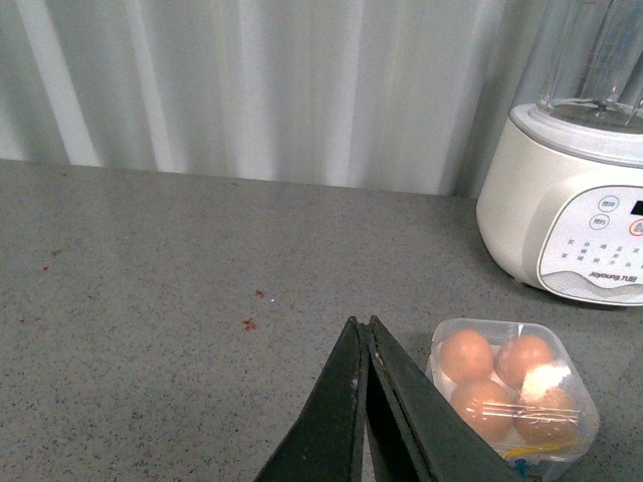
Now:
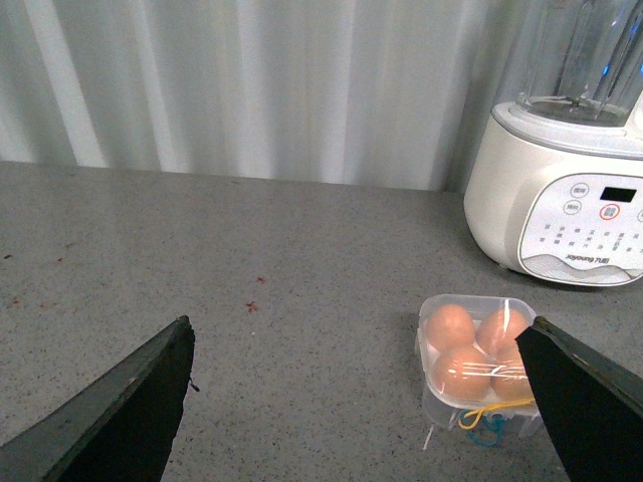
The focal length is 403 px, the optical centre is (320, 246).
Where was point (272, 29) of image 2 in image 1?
[275, 23]
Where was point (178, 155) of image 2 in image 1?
[175, 154]
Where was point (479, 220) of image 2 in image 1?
[494, 231]
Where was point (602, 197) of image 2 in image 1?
[633, 211]
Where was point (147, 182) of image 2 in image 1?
[142, 183]
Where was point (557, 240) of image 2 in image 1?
[580, 256]
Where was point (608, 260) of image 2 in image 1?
[635, 279]
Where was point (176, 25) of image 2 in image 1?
[173, 18]
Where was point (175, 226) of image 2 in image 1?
[170, 232]
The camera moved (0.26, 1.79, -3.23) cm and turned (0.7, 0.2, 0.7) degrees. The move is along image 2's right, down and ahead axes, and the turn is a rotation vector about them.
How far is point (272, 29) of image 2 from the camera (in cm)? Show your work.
Match in image 1: (275, 23)
Lens distortion: small
Without the rotation = (275, 23) rotated by (-0.7, -0.2, -0.7) degrees = (271, 30)
Shift in x = 271 − 272 = -1 px, too small to triangulate
Depth ≈ 59.2 cm
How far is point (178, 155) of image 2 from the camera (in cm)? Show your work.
Match in image 1: (175, 154)
Lens distortion: small
Without the rotation = (175, 154) rotated by (-0.7, -0.2, -0.7) degrees = (173, 161)
Shift in y = 161 − 155 = 6 px, too small to triangulate
Depth ≈ 71.2 cm
